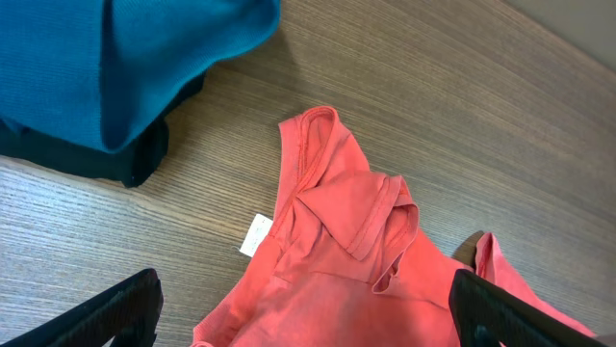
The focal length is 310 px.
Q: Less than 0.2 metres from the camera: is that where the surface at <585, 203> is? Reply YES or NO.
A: NO.
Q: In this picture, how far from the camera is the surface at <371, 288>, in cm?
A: It's about 25.8 centimetres away.
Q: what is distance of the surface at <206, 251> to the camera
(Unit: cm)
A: Roughly 23.9 centimetres.
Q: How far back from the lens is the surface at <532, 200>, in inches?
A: I'd estimate 14.3 inches.
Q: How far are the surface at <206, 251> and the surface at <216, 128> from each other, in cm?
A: Approximately 9.8 centimetres.
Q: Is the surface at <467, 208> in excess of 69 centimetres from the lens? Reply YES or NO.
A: NO.
